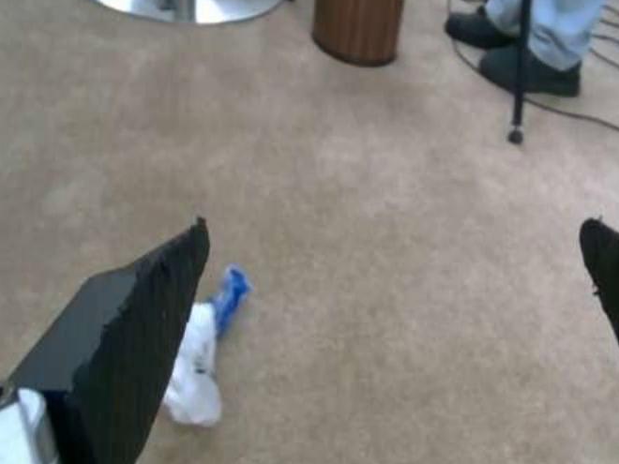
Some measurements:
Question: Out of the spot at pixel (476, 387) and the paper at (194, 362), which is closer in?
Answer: paper at (194, 362)

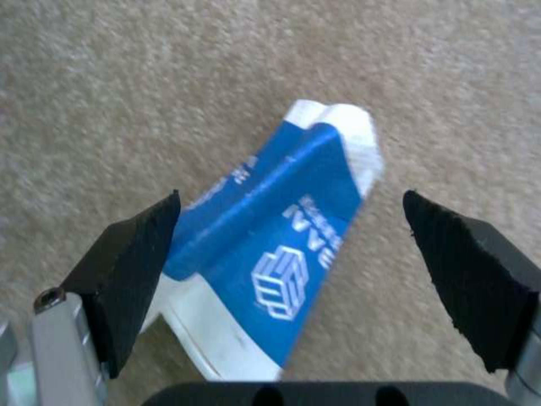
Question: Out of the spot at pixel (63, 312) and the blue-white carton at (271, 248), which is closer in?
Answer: spot at pixel (63, 312)

